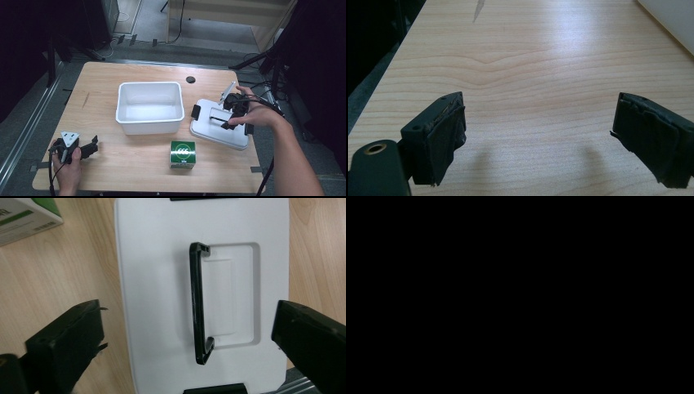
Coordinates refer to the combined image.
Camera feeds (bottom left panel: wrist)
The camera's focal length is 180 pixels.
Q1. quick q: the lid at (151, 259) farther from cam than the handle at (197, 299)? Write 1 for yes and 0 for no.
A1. 1

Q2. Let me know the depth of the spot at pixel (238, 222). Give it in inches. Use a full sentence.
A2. Seen from the camera, the spot at pixel (238, 222) lies at a depth of 6.8 in.

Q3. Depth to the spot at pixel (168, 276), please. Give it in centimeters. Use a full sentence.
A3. From the viewpoint of this photo, the spot at pixel (168, 276) is 17.6 cm away.

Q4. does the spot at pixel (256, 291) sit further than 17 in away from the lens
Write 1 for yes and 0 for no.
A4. 0

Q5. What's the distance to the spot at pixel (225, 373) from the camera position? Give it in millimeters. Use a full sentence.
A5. In camera coordinates, the spot at pixel (225, 373) has a depth of 194 mm.

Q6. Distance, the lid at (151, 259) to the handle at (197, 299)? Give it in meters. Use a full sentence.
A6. The Euclidean distance from the lid at (151, 259) to the handle at (197, 299) measures 0.062 m.

